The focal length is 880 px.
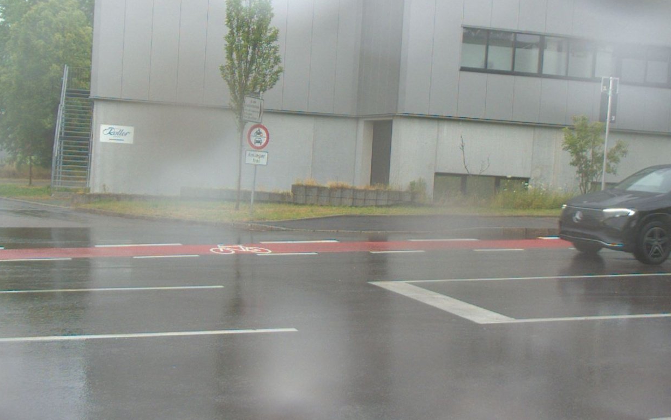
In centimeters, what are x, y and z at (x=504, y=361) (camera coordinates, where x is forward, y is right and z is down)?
(741, 139, 119)

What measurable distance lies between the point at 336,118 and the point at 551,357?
2673cm

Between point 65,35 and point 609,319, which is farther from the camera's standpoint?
point 65,35

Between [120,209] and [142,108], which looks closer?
[120,209]

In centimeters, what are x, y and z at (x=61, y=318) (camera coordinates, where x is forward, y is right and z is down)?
(845, -266, 100)

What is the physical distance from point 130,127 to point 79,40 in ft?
97.4

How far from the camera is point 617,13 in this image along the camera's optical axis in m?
30.8

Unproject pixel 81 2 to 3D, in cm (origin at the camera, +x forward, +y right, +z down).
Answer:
(7316, -2150, -1672)

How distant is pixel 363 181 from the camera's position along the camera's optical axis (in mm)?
33683

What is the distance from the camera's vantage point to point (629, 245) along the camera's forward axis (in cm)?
1652

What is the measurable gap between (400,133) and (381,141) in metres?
3.49

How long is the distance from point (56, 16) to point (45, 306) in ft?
211

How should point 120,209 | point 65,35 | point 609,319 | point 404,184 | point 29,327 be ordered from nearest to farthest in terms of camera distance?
1. point 29,327
2. point 609,319
3. point 120,209
4. point 404,184
5. point 65,35

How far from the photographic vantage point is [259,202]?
27.7 meters

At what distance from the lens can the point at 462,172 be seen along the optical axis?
99.1 feet

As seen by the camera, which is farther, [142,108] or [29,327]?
[142,108]

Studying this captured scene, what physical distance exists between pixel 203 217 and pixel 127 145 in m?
12.1

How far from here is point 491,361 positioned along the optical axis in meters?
7.42

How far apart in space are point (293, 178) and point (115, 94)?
7.29 m

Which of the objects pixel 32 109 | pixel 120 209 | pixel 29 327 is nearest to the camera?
pixel 29 327

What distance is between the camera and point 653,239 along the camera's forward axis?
15.0 metres

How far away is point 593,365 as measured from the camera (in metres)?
7.47

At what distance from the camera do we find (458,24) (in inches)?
1159
